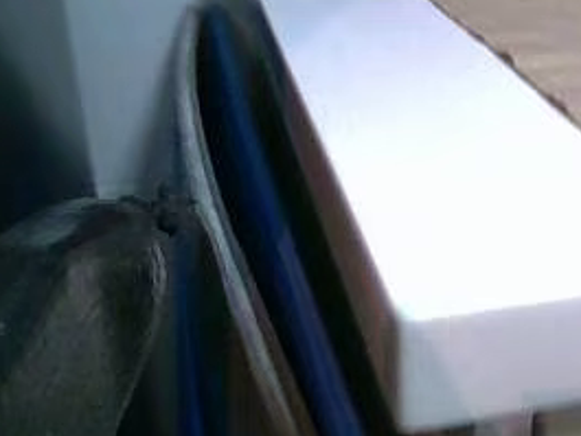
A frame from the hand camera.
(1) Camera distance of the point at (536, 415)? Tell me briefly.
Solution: The distance from the camera to the point at (536, 415) is 236 millimetres.
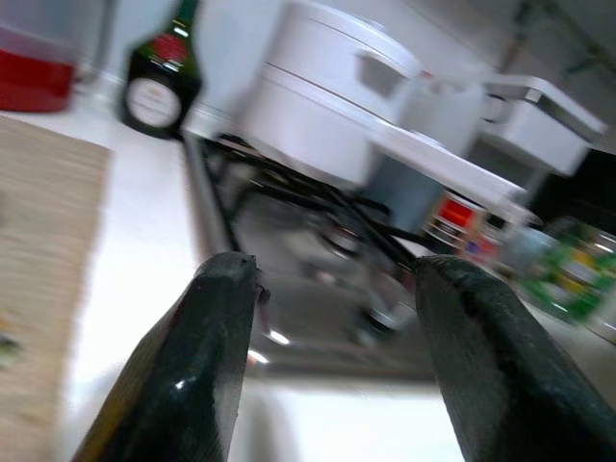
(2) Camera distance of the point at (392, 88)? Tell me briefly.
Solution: The distance from the camera to the point at (392, 88) is 422 millimetres.
